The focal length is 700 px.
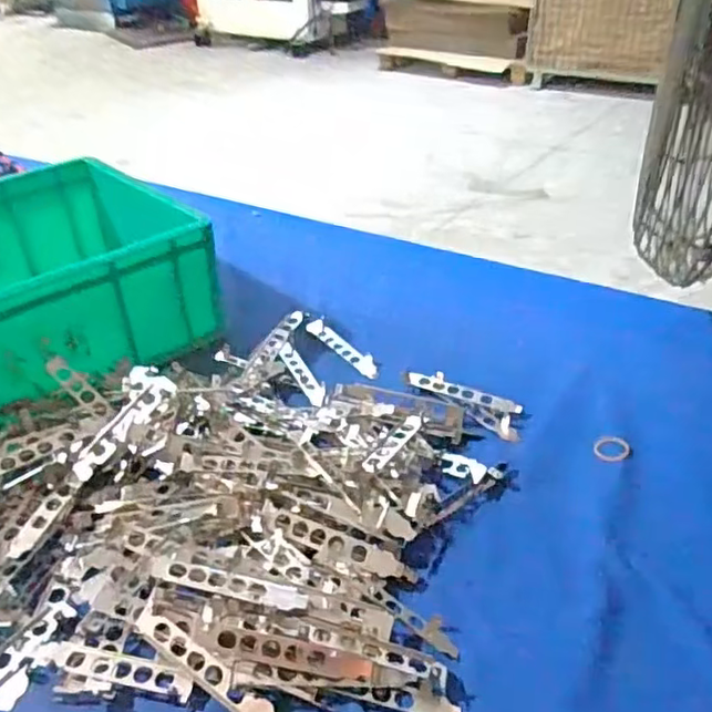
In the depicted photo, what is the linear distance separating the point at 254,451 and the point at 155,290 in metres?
0.24

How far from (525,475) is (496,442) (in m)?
0.05

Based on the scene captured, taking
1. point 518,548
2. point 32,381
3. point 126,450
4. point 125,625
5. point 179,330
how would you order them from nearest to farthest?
1. point 125,625
2. point 518,548
3. point 126,450
4. point 32,381
5. point 179,330

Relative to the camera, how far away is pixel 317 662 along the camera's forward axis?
448 millimetres

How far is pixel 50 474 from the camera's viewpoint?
59.8cm

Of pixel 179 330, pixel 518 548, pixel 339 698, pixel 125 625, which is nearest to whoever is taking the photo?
pixel 339 698

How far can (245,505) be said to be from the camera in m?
0.55

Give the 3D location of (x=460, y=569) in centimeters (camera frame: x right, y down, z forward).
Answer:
(8.1, 16.5, 53.2)

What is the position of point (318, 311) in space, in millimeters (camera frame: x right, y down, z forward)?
(-46, -54, 870)

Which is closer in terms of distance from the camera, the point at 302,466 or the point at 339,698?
the point at 339,698

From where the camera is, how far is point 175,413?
24.54 inches

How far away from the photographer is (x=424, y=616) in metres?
0.49

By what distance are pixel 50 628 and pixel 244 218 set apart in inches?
29.29

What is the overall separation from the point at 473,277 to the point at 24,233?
1.920ft

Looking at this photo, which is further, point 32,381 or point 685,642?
point 32,381

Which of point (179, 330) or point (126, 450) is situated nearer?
point (126, 450)

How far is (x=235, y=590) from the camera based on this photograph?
18.82 inches

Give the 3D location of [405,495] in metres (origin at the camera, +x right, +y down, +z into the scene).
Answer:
(0.041, 0.114, 0.565)

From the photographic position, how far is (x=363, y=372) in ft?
2.49

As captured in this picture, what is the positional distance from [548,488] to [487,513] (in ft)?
0.20

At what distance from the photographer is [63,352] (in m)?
0.69

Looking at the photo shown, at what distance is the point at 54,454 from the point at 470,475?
362 mm

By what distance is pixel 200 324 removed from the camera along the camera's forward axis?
79.5cm
